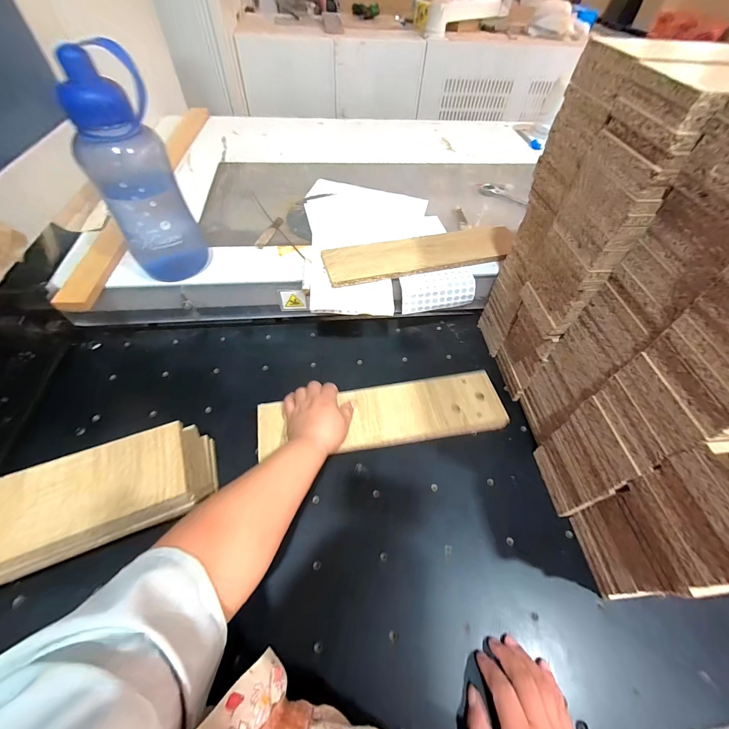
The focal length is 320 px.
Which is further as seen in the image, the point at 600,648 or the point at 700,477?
the point at 600,648

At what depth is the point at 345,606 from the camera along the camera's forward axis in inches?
14.78

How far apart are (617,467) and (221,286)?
1.993ft

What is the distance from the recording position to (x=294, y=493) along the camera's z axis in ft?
1.123

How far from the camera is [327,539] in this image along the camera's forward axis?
1.351 feet

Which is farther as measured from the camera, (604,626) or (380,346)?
(380,346)

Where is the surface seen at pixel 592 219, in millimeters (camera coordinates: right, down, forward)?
(240, -153, 337)

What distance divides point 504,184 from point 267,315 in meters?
0.627

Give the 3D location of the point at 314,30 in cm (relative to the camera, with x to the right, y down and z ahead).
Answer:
(-26.7, -177.4, 170.6)

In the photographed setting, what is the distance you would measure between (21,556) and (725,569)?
618mm

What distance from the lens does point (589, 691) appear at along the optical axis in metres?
0.343

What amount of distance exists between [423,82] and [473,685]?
2544 millimetres

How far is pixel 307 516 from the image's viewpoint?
1.393 ft

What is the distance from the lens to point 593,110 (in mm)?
341

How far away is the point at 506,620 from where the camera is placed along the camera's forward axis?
1.225 ft

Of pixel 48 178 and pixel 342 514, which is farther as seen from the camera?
pixel 48 178

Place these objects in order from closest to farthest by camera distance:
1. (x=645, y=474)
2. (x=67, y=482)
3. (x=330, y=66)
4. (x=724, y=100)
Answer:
1. (x=724, y=100)
2. (x=645, y=474)
3. (x=67, y=482)
4. (x=330, y=66)

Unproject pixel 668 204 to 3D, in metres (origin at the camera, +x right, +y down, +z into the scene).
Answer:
(0.276, -0.145, 0.291)

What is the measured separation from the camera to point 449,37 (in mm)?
1859

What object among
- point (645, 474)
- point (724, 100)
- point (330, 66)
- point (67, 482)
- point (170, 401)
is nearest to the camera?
point (724, 100)

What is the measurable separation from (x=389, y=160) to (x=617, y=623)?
0.973 meters

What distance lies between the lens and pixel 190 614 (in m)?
0.227

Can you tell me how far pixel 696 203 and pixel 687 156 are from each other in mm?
40
